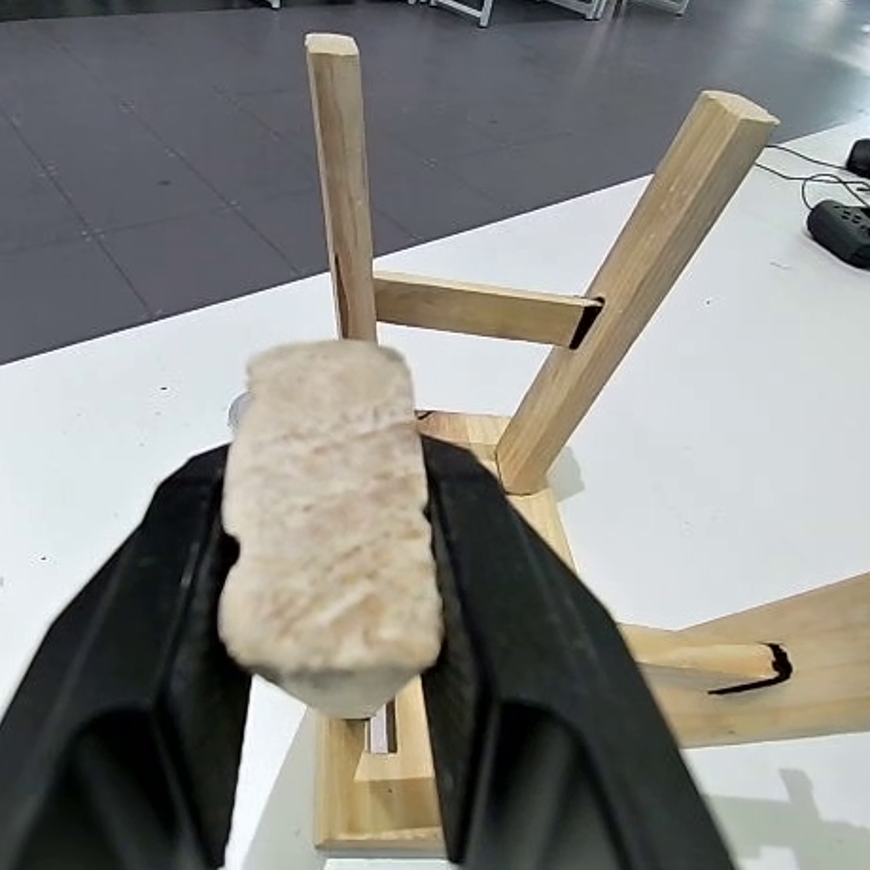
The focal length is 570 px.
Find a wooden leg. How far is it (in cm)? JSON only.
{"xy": [719, 142], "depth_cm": 19.4}
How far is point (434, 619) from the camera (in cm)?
6.0
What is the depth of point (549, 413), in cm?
30.4
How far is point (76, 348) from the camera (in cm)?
42.0
